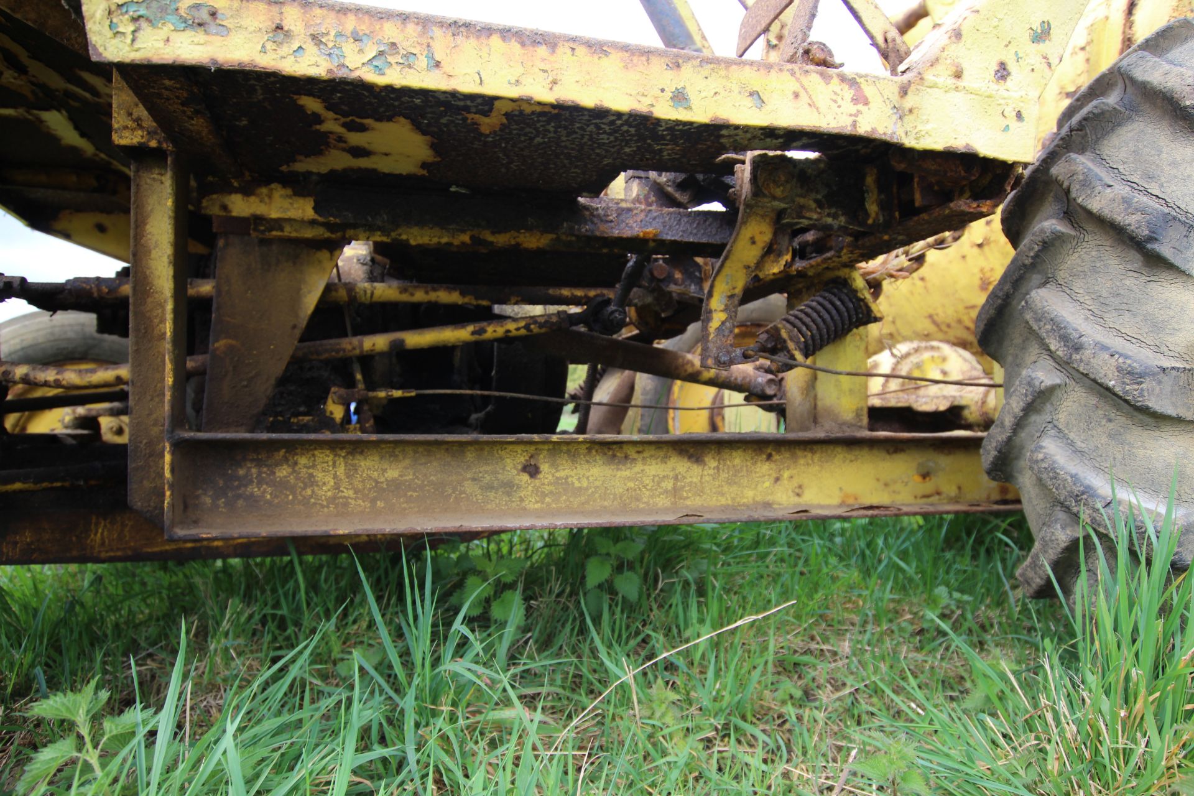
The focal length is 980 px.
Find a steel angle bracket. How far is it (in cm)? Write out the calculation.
Position in the image: (742, 252)
Endpoints: (706, 367), (773, 154)
Size in the image = sqrt((773 - 706)^2 + (367 - 154)^2) = 223 px
True size ≈ 33.5 cm
Distance = focal length * true size / size in the image = 980 * 33.5 / 223 = 147.2 cm
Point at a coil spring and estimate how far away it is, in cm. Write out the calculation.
Position in the image: (819, 320)
Endpoints: (762, 345), (862, 301)
Size in the image = sqrt((862 - 762)^2 + (345 - 301)^2) = 109 px
True size ≈ 18.4 cm
Distance = focal length * true size / size in the image = 980 * 18.4 / 109 = 165.4 cm
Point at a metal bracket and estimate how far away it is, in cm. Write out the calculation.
Position in the image: (258, 321)
Endpoints: (220, 431), (286, 240)
Size in the image = sqrt((286 - 220)^2 + (431 - 240)^2) = 202 px
True size ≈ 30.0 cm
Distance = focal length * true size / size in the image = 980 * 30.0 / 202 = 145.5 cm
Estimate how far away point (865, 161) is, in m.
1.419
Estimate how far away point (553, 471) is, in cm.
138.3
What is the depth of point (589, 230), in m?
1.537
